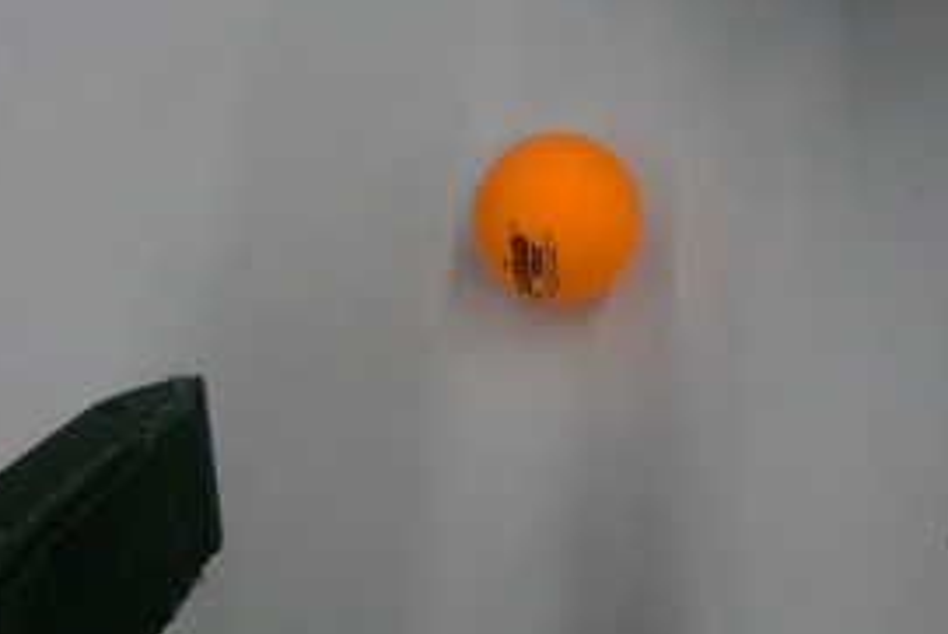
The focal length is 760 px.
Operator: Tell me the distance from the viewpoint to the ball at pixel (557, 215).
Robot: Depth: 6.5 in.
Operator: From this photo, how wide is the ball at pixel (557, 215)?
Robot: Roughly 1.5 in.
